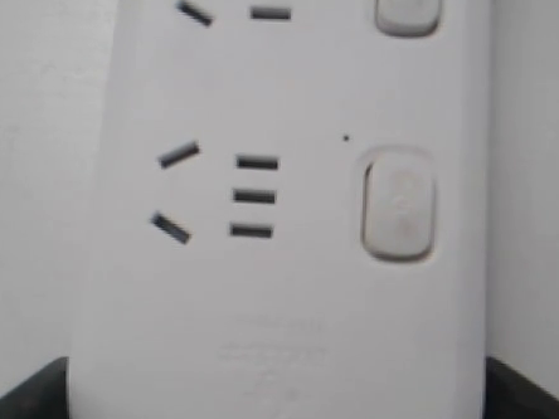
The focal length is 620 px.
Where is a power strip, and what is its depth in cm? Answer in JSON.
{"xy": [275, 368], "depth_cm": 10.0}
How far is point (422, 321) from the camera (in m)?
0.101
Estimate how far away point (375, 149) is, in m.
0.108
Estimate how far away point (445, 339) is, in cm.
10.0
